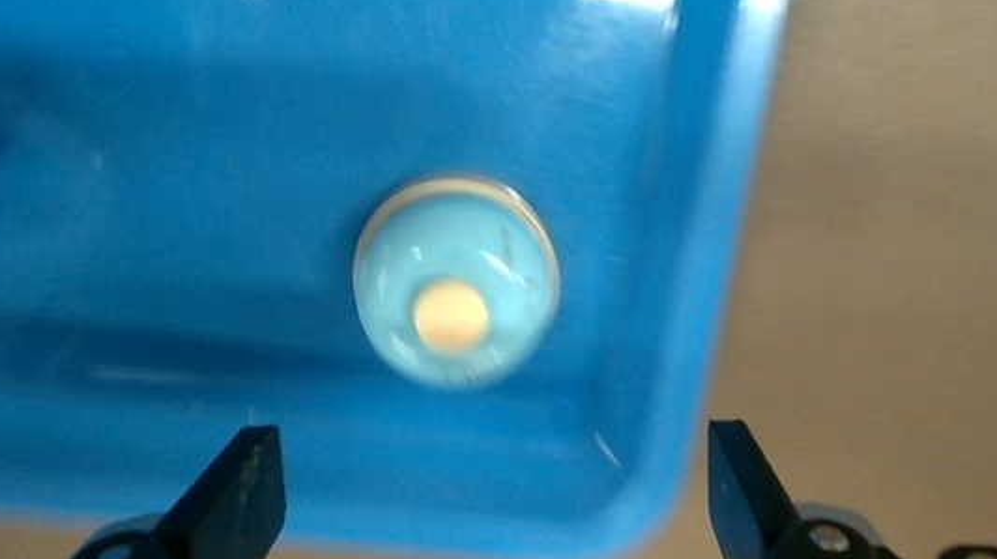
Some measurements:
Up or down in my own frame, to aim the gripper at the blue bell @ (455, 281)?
Shift up.
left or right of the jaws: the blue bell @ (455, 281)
Easy: left.
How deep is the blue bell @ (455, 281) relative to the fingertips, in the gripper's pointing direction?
Approximately 0.045 meters.
